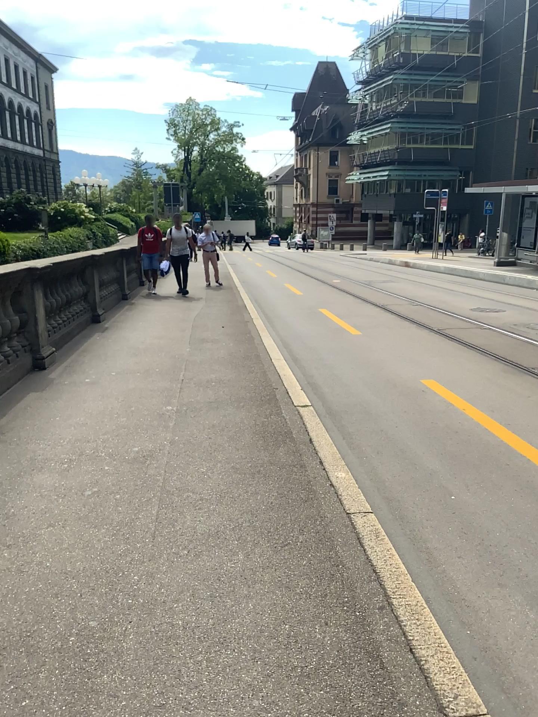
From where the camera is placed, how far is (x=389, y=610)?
2.29 metres

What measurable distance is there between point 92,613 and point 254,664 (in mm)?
653

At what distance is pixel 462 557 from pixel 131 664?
5.31 feet

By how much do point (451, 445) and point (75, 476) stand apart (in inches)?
98.2

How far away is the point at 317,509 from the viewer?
3090 mm

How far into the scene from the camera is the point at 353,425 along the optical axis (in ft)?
14.8

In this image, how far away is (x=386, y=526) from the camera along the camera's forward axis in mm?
3094

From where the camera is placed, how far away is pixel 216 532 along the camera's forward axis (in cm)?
284

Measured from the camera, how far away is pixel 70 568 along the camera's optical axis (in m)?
2.50

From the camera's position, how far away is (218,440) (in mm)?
3961

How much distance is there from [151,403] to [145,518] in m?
1.80

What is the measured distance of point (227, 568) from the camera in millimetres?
2541

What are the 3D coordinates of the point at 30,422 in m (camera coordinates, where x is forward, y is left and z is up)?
(4.24, 1.68, -0.51)

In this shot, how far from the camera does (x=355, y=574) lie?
2.52 m

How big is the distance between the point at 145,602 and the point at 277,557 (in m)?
0.61

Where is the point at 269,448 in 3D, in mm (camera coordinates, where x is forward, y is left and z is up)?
(3855, -7, -629)

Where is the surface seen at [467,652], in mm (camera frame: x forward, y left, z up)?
(2223, -744, -1123)

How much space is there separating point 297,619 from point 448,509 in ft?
4.58
